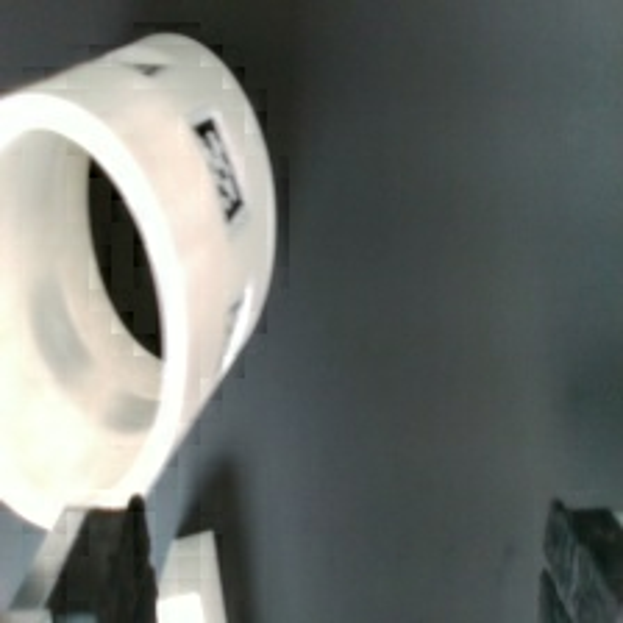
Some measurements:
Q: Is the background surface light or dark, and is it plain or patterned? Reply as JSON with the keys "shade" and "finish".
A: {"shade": "dark", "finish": "plain"}
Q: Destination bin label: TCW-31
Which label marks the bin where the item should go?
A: TCW-31
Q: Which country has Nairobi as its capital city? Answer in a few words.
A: Kenya
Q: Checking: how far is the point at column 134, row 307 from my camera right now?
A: approximately 20.9 centimeters
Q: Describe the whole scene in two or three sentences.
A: A hollow white cylinder with printed patches on its outer wall is at the left, partly cut off by the edge of the photo. Most of the rest of the view is empty, and parts of what looks like a gripper show along the bottom edge.
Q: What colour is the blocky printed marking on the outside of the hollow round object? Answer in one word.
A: Black
